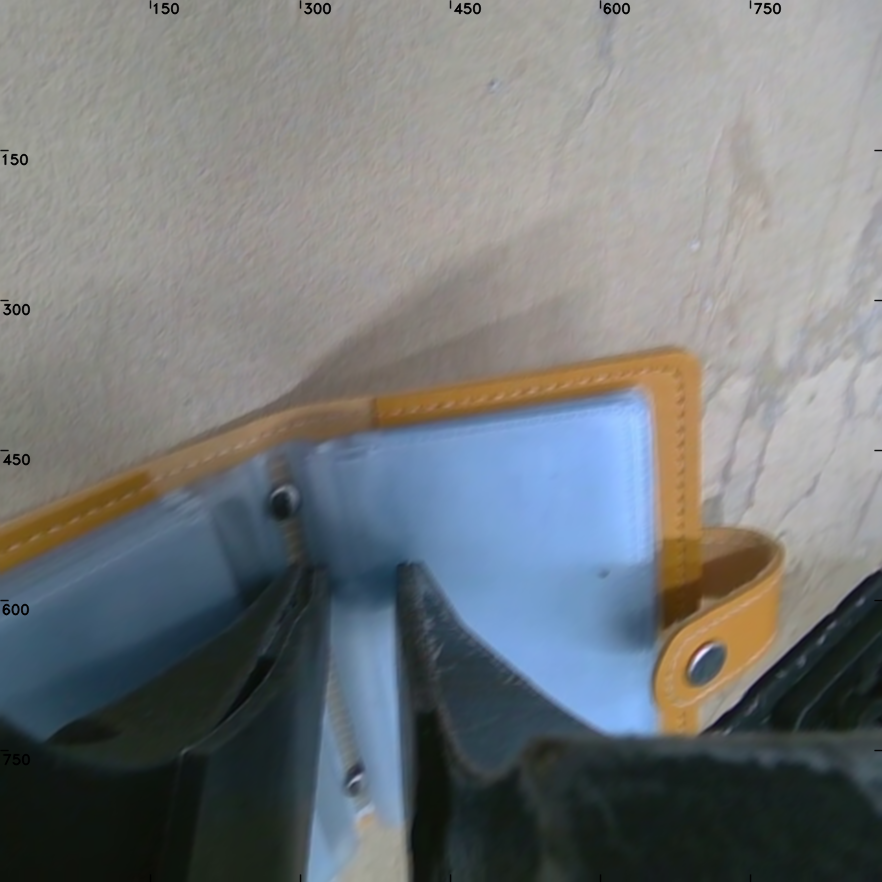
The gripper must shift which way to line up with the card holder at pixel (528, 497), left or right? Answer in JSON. {"estimate": "right"}
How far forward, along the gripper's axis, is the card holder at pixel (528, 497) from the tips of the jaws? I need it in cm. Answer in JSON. {"estimate_cm": 0.9}
